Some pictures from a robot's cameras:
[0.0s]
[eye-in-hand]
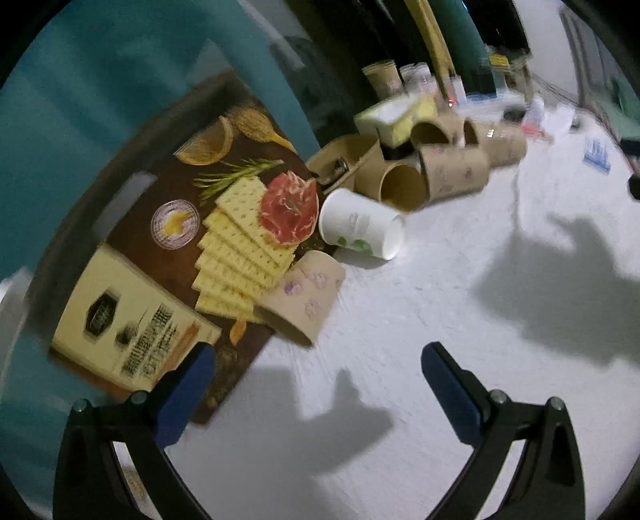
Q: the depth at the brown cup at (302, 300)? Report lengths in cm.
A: The depth is 23.6 cm.
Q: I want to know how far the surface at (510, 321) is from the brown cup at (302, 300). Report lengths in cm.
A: It comes to 20.1 cm.
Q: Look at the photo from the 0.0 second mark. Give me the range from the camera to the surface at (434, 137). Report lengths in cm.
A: Estimated at 30.5 cm.
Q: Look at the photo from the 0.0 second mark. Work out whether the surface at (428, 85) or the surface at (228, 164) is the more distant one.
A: The surface at (428, 85) is the more distant one.
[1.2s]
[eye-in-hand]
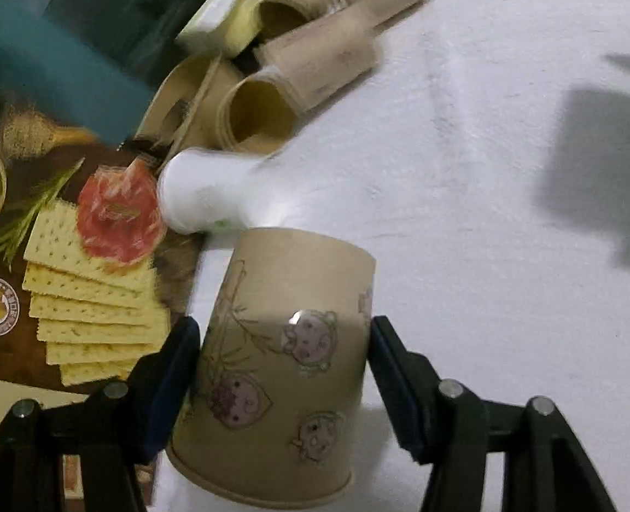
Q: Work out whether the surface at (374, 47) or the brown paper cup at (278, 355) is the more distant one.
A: the surface at (374, 47)
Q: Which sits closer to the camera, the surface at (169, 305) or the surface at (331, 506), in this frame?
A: Looks like the surface at (331, 506).
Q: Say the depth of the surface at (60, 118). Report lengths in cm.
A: 18.3 cm, roughly.
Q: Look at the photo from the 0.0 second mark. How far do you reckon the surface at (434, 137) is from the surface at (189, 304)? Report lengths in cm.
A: They're about 39.6 cm apart.
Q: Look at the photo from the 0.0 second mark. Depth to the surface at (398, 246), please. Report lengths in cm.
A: 27.8 cm from the camera.
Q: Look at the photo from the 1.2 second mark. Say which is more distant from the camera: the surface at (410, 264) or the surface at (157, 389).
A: The surface at (410, 264) is more distant.
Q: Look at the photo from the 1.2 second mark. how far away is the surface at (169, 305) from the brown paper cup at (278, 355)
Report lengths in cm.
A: Around 22.3 cm, point to point.
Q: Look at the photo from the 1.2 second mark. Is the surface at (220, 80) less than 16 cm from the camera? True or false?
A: False
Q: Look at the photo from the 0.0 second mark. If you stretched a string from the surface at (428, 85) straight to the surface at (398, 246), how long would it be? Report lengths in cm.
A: That's roughly 41.5 cm.
